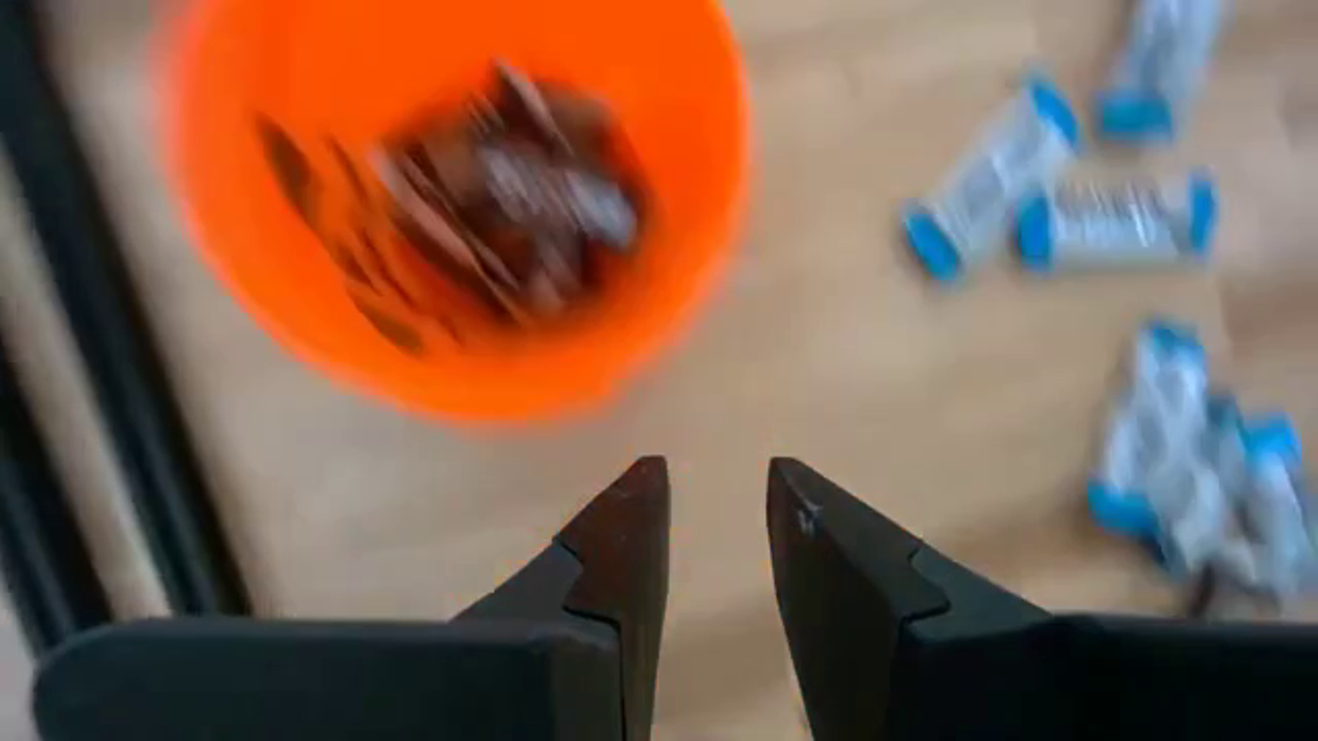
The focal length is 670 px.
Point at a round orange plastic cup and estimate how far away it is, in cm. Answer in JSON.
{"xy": [299, 75], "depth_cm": 20.1}
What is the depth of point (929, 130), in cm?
29.5
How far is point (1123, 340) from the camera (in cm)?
31.4
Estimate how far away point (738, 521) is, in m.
0.305
